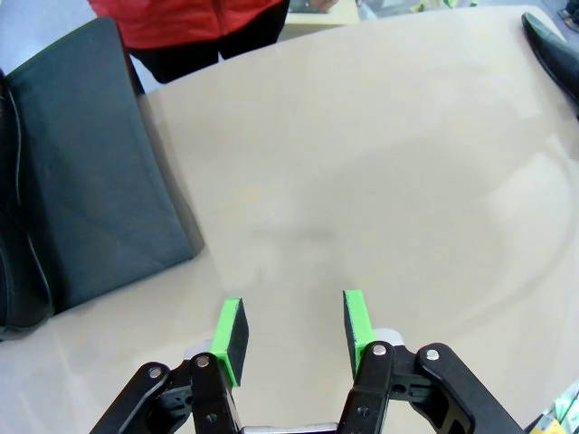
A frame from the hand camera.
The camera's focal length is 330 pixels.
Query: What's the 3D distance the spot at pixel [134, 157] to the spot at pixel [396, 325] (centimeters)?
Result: 29.9 cm
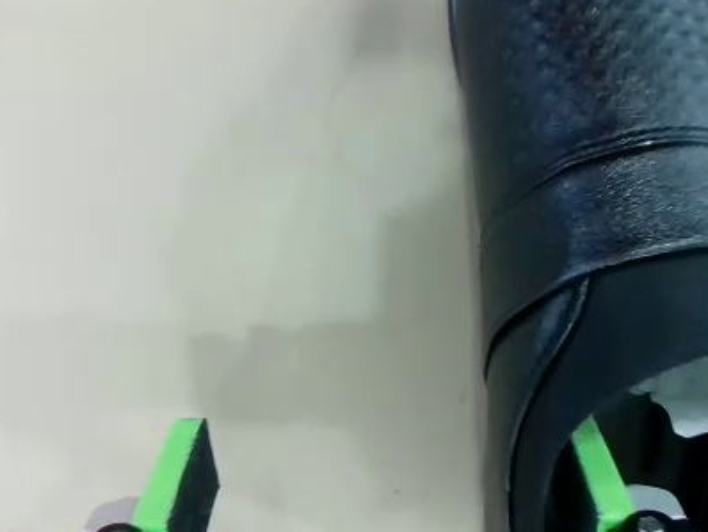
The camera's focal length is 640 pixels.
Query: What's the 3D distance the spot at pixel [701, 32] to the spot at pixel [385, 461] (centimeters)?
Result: 16.1 cm
